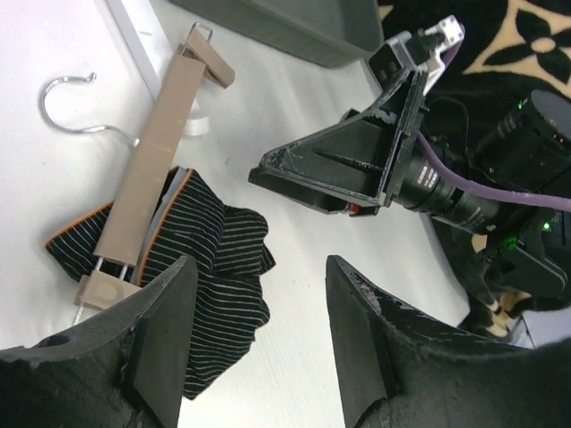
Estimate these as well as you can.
the spot at pixel [350, 358] distance from lens ... 0.11 meters
the spot at pixel [570, 222] depth ... 0.31 meters
the spot at pixel [5, 242] depth from viewpoint ... 0.24 meters
distance the spot at pixel [480, 380] to the spot at pixel [5, 242] ... 0.28 meters
